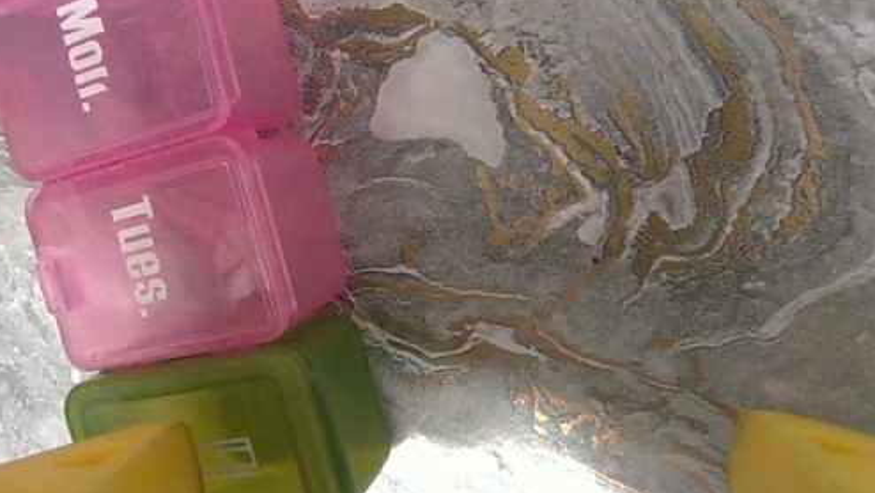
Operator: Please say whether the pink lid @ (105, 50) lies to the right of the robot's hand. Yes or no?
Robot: No
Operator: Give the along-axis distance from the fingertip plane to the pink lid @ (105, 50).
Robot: 2.3 centimetres forward.
